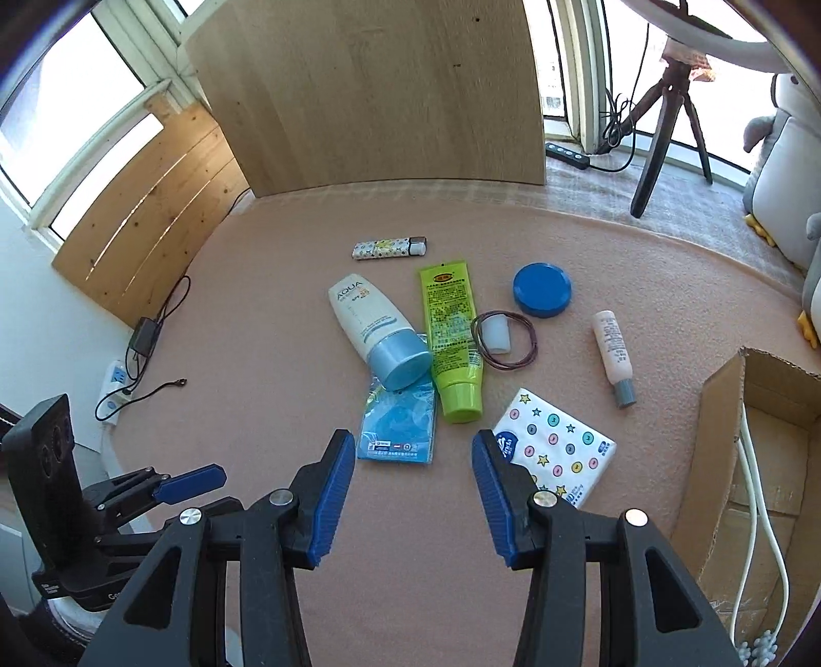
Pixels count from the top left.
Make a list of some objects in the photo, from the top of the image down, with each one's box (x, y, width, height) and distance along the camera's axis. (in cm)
- green squeeze tube: [420, 261, 63, 162]; 26.1 cm
- blue round lid: [513, 263, 59, 55]; 23.7 cm
- white sunscreen bottle: [328, 274, 105, 117]; 23.9 cm
- small white tube: [593, 310, 43, 98]; 19.2 cm
- white plastic cap: [481, 313, 30, 41]; 23.7 cm
- blue round lid: [367, 329, 66, 62]; 22.2 cm
- blue plastic packet: [357, 372, 79, 92]; 23.1 cm

